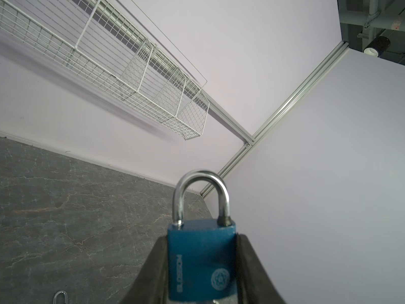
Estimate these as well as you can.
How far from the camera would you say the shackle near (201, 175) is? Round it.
4 in
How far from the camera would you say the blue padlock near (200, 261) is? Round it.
3 in
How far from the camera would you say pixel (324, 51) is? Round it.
30 in
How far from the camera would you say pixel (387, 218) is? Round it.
22 in
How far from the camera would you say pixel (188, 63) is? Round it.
20 in
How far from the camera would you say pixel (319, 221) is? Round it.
25 in
